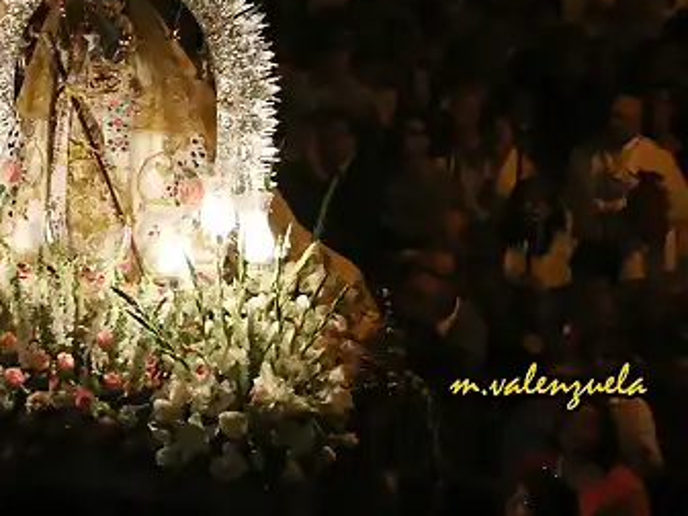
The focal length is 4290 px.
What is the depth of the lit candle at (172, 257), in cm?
1352.3
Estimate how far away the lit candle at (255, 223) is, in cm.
1321.9
